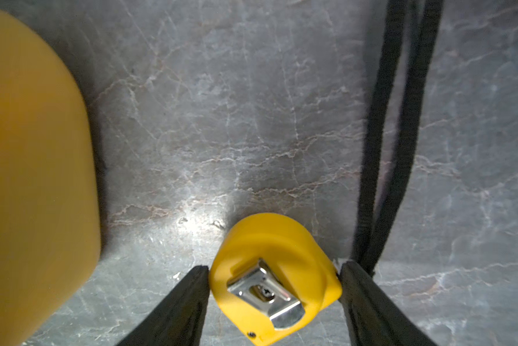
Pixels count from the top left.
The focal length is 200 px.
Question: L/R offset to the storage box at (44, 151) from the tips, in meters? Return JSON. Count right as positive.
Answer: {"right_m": -0.092}

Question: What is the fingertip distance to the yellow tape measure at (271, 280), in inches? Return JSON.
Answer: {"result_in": 0.7}

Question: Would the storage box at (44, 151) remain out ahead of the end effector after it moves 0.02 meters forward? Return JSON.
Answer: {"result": false}

